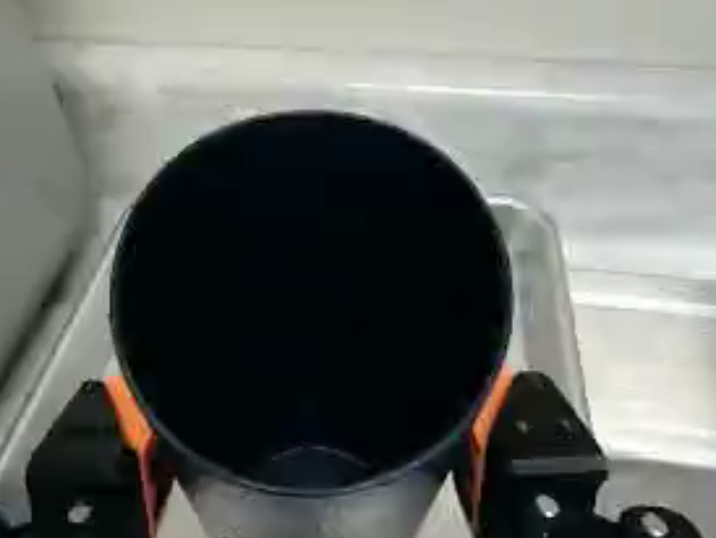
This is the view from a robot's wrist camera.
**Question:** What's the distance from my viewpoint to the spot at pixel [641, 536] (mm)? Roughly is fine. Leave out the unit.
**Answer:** 125

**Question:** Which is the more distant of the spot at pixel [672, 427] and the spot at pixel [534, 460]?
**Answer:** spot at pixel [672, 427]

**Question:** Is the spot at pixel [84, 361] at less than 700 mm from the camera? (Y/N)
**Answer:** Y

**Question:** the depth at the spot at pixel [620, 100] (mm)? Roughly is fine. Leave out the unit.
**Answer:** 310

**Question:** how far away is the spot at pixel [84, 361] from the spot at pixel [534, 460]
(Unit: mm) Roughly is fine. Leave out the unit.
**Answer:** 235

